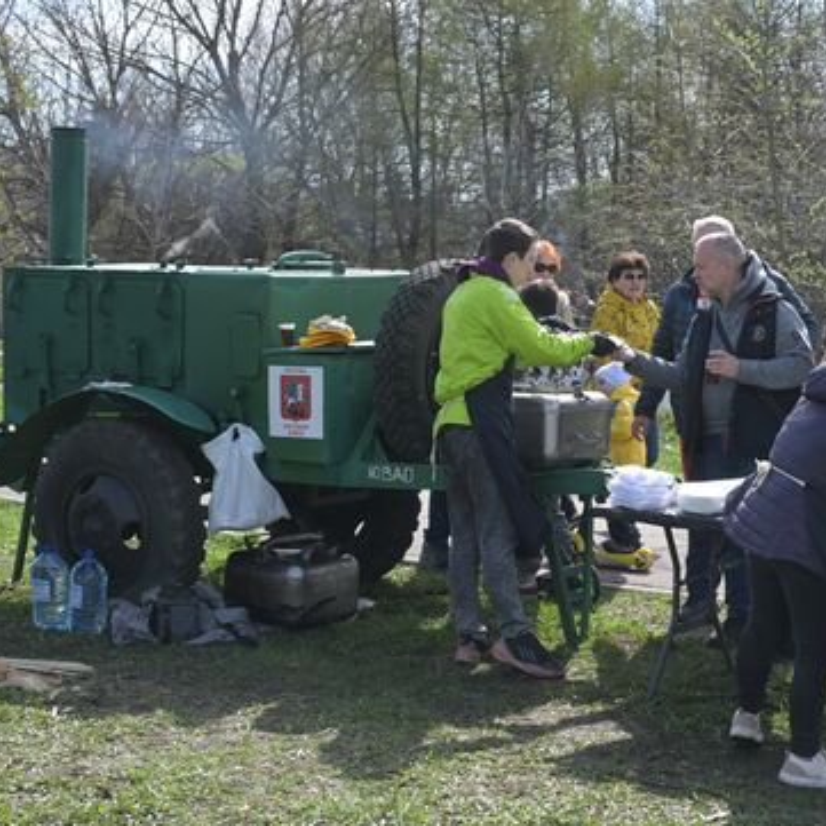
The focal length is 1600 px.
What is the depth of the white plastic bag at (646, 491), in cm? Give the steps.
Edges: (606, 484), (675, 493)
Real span ≈ 27.6 cm
Span in the image = √((675 − 606)² + (493 − 484)²) = 70 px
Distance = focal length × real span / span in the image = 1600 × 27.6 / 70 = 630.9 cm
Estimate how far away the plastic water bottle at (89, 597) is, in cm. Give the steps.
Edges: (89, 551), (89, 634)
Real span ≈ 38.9 cm
Span in the image = 634 − 551 = 83 px
Distance = focal length × real span / span in the image = 1600 × 38.9 / 83 = 749.9 cm
